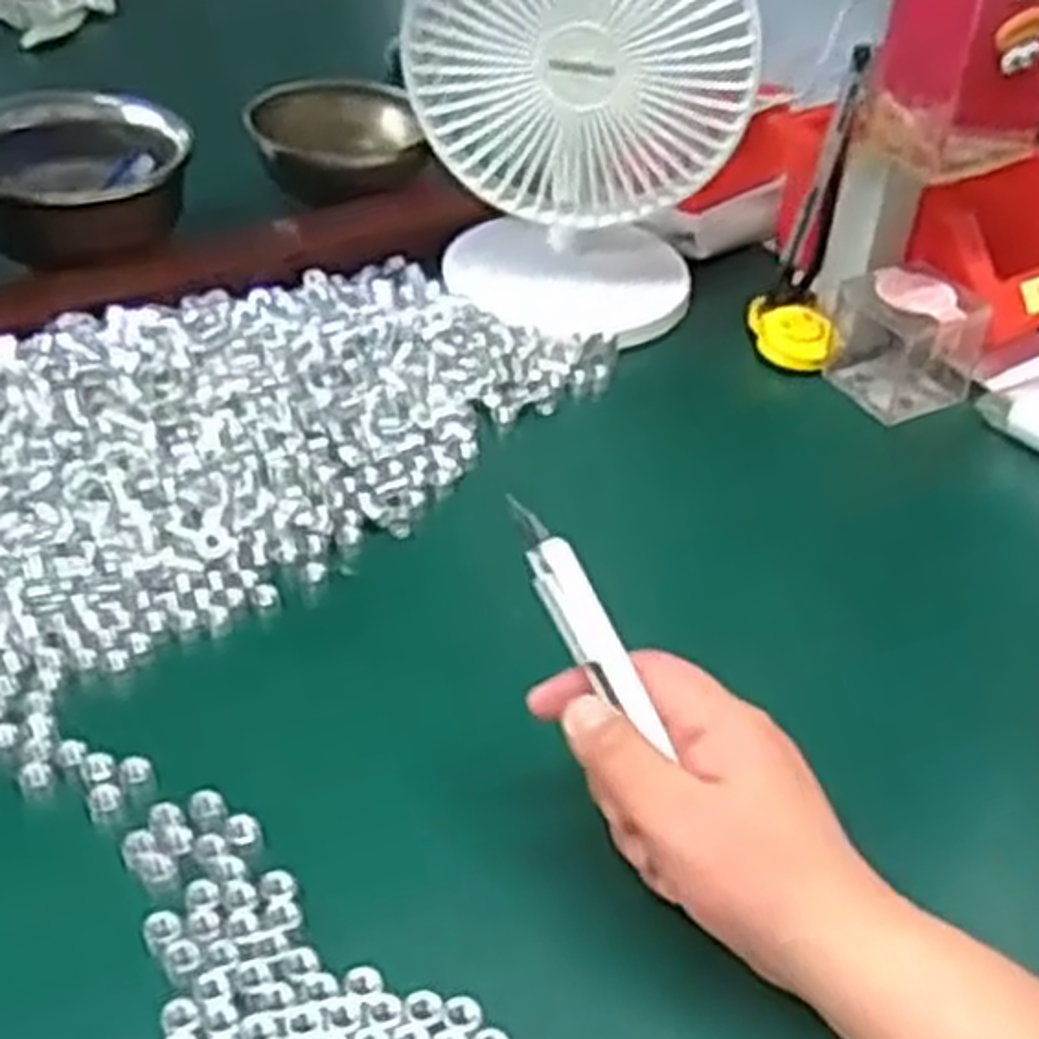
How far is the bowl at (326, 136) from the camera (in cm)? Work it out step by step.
Edges: (253, 142), (425, 142)
Physical size ≈ 10.4 cm
Size in the image = 425 − 253 = 172 px
Focal length ≈ 1330 px
Distance from the camera = focal length × physical size ÷ size in the image = 1330 × 10.4 ÷ 172 = 80.4 cm
